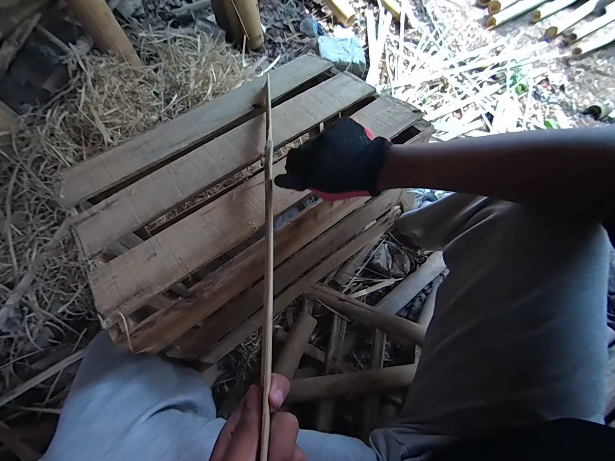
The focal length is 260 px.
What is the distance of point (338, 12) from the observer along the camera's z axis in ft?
4.184

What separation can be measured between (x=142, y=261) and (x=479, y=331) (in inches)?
18.81

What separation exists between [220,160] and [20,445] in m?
0.786

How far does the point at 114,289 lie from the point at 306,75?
53.7cm

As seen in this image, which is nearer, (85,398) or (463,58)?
(85,398)

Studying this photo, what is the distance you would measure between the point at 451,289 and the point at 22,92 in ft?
5.479

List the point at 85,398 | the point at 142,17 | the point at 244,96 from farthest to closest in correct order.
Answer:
the point at 142,17 → the point at 244,96 → the point at 85,398

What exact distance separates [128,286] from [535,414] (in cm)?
53.2

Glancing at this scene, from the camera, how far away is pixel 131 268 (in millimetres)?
368

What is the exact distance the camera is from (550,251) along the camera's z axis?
0.296m

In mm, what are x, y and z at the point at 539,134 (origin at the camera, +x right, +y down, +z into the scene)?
(244, -101, 274)

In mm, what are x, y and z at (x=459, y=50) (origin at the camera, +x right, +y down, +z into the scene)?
(748, -888, 1285)

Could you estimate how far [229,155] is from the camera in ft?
1.513

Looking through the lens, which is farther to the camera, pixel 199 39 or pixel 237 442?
pixel 199 39

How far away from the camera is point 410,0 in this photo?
1.404 metres

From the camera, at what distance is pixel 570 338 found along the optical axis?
29.9 centimetres

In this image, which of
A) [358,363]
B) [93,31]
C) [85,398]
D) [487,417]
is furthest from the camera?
[93,31]

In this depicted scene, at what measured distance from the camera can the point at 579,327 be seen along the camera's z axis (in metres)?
0.298

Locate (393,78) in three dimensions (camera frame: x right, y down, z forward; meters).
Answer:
(0.394, -0.695, 1.193)

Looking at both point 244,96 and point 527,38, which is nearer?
point 244,96

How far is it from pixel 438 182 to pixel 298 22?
1.374 meters

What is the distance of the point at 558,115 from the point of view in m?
1.084

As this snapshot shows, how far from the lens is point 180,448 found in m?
0.254
